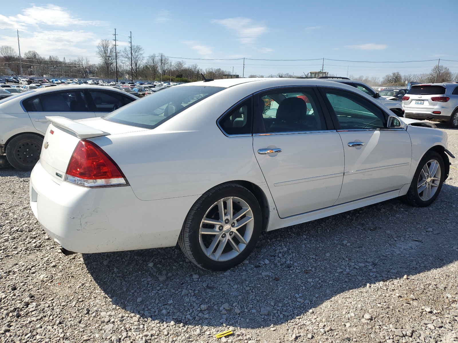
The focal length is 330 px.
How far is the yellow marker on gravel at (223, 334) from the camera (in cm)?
220.9
